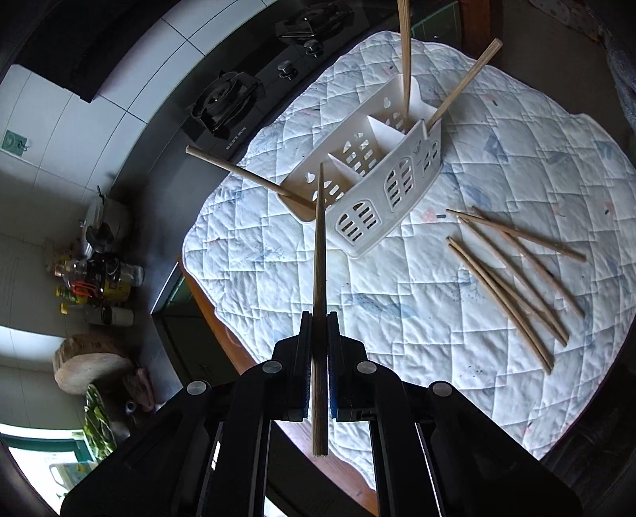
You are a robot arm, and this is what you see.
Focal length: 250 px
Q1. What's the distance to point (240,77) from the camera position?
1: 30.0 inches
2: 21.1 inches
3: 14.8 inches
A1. 2

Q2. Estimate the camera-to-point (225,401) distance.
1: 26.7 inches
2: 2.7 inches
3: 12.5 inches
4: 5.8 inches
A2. 2

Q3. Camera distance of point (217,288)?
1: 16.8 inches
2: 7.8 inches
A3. 1

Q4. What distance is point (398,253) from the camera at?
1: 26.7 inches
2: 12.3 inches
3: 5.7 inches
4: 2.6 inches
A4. 2

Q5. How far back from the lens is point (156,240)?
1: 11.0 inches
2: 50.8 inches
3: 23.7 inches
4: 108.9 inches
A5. 3

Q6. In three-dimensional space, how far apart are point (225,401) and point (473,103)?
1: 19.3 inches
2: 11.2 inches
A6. 1

